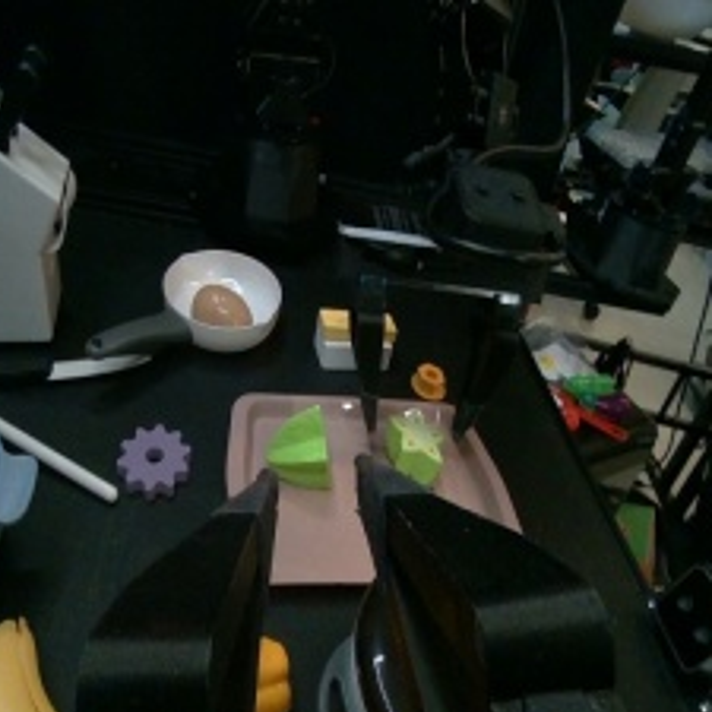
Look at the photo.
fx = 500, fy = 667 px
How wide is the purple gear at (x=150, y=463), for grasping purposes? It measures about 50mm.
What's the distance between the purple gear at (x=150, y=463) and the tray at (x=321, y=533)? approx 130mm
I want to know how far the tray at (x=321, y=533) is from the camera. Its depth is about 358mm.
